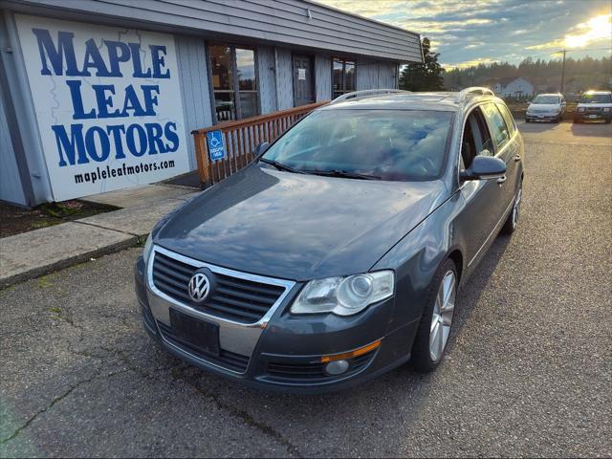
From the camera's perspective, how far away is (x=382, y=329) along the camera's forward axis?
2143 mm

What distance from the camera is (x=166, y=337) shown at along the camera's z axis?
96.8 inches

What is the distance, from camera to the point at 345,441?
85.3 inches

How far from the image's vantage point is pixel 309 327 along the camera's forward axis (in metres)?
2.03

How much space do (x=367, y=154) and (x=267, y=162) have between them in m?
0.87

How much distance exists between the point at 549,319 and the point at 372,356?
1.85 m

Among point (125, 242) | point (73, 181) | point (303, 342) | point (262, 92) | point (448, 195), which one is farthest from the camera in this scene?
point (262, 92)

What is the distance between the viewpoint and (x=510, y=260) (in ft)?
14.4

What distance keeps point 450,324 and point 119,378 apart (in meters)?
2.10

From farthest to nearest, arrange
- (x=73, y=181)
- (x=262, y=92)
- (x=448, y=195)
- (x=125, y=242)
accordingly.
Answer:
(x=262, y=92) → (x=73, y=181) → (x=125, y=242) → (x=448, y=195)

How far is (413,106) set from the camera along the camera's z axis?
12.1 ft

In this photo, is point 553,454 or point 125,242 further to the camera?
point 125,242

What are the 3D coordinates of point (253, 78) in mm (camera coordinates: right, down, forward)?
(-1196, -3457, 10062)

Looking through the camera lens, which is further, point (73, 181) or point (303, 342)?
point (73, 181)

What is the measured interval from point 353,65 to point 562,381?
524 inches

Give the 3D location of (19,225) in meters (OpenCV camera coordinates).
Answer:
(-3.67, -0.06, 5.62)

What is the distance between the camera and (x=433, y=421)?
2.29 metres

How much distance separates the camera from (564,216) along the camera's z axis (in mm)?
5828

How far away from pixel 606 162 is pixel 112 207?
10562 mm

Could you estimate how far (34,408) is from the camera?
2406mm

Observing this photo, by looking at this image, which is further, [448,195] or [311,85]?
[311,85]

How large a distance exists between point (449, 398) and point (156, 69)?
7.28 m

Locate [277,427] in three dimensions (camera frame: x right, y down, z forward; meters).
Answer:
(-0.14, 1.02, 2.25)
